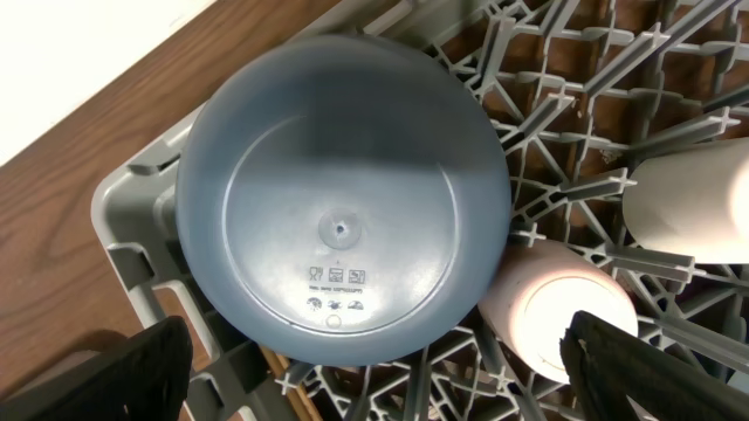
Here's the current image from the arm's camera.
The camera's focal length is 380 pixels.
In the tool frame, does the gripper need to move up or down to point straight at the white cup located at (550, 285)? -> down
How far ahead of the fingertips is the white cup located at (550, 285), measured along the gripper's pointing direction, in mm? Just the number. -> 76
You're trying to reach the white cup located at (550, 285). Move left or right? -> right
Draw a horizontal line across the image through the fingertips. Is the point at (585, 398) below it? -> yes
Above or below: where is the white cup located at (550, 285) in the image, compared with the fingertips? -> above
